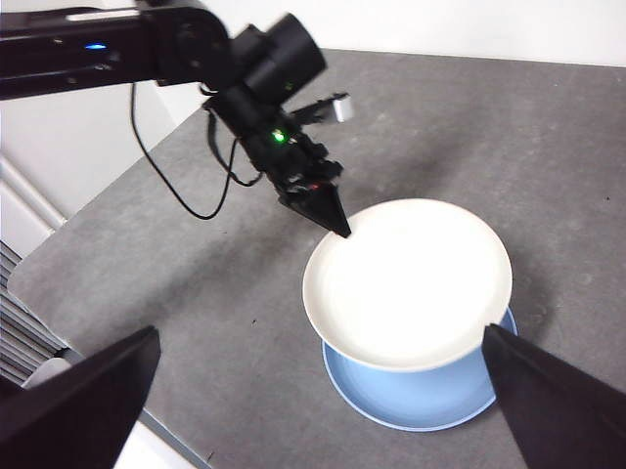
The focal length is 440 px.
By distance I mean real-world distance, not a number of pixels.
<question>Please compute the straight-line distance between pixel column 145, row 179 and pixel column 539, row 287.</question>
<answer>68.6 centimeters</answer>
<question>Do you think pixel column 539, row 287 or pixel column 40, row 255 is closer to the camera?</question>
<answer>pixel column 539, row 287</answer>
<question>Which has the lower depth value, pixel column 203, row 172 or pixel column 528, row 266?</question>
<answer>pixel column 528, row 266</answer>
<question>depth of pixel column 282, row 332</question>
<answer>53.2 centimeters</answer>
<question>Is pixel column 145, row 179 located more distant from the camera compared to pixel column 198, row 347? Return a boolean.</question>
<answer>true</answer>
